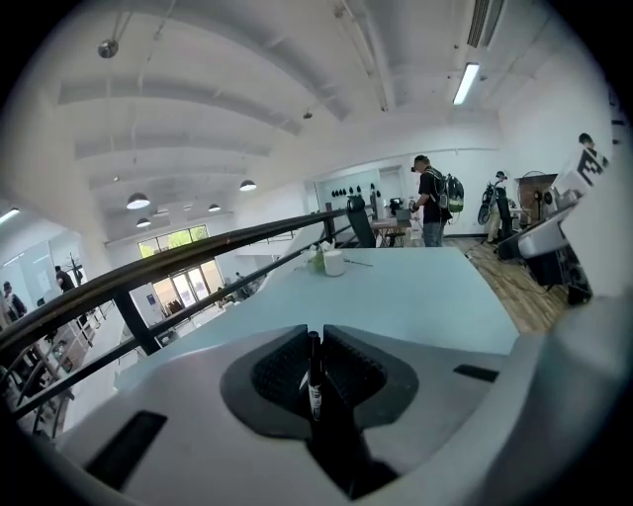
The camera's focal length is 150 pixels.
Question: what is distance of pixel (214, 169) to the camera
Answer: The depth is 4.3 m.

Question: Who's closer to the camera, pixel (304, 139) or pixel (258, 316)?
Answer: The closer one is pixel (258, 316).

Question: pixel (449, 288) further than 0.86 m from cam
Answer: No.

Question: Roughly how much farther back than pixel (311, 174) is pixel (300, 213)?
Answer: 0.7 m, approximately.

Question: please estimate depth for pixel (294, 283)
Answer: Approximately 0.6 m.

